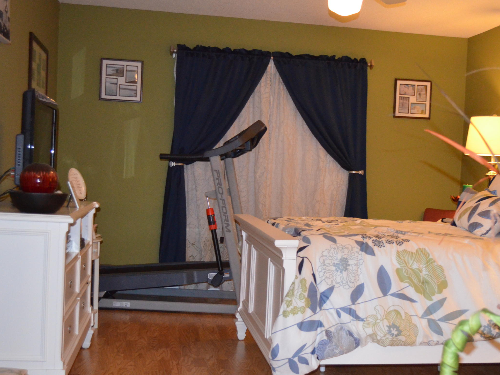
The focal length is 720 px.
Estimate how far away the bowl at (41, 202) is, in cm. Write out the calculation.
Opposite edges: (9, 194), (66, 197)
Real span ≈ 25.3 cm
Span in the image = √((66 − 9)² + (197 − 194)²) = 57 px
Distance from the camera = focal length × real span / span in the image = 720 × 25.3 / 57 = 319.6 cm
